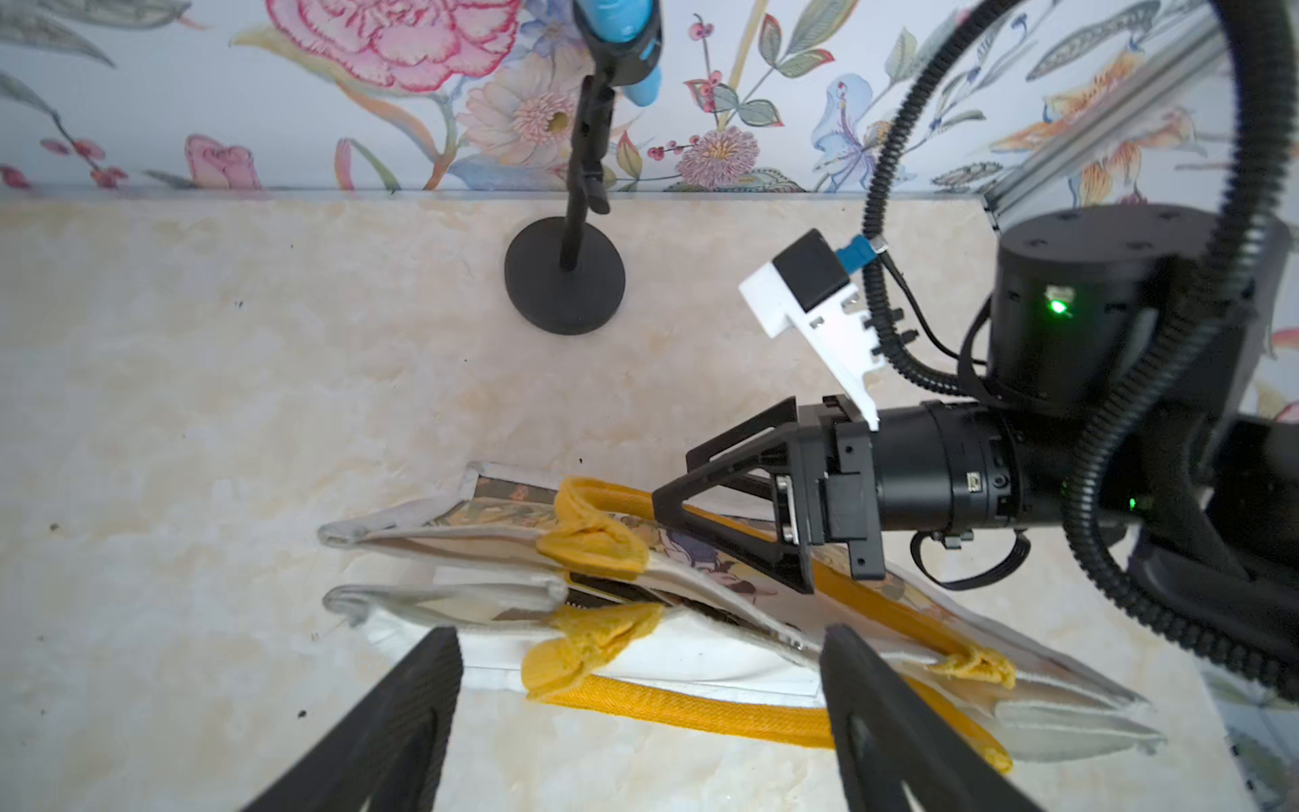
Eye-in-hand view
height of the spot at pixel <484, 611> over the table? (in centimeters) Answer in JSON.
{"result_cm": 21.3}

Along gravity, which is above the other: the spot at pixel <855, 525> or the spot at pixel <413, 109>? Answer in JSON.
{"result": "spot at pixel <855, 525>"}

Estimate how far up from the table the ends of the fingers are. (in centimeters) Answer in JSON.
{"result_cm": 27.9}

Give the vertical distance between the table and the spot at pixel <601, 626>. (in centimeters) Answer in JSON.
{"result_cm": 22.4}

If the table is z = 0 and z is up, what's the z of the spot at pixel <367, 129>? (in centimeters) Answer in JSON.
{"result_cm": 5.0}

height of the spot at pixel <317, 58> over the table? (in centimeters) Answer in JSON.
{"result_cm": 10.5}

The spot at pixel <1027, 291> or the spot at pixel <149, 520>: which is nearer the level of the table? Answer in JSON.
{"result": "spot at pixel <149, 520>"}

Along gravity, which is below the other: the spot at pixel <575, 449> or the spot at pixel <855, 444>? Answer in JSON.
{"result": "spot at pixel <575, 449>"}

